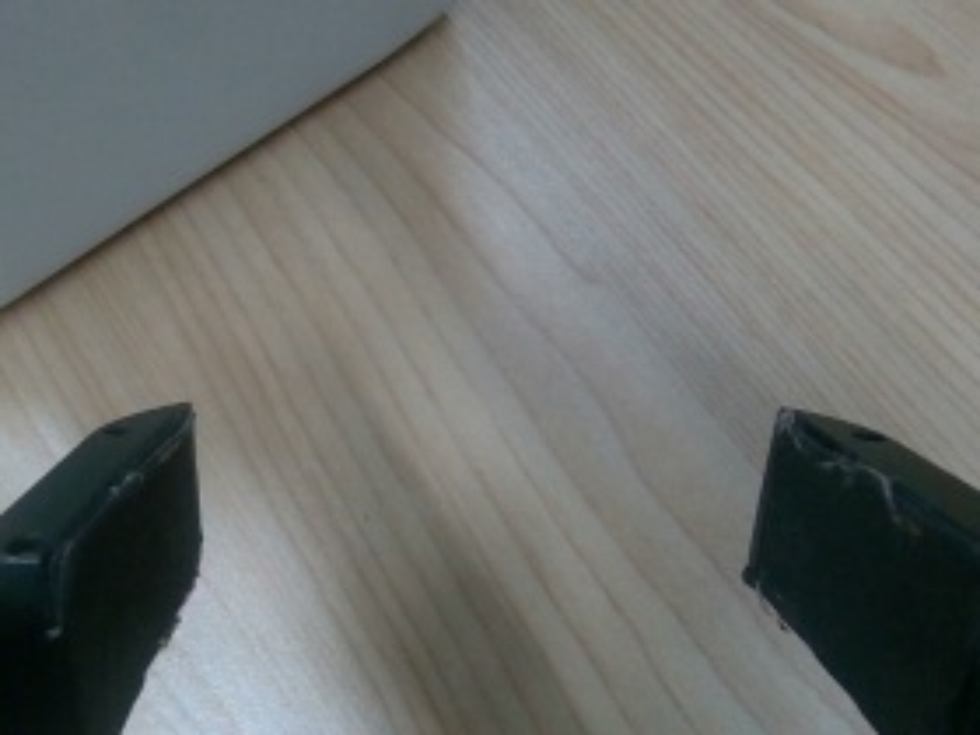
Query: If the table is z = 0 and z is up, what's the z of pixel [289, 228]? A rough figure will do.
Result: 0 cm
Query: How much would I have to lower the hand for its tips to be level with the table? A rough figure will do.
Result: 4 cm
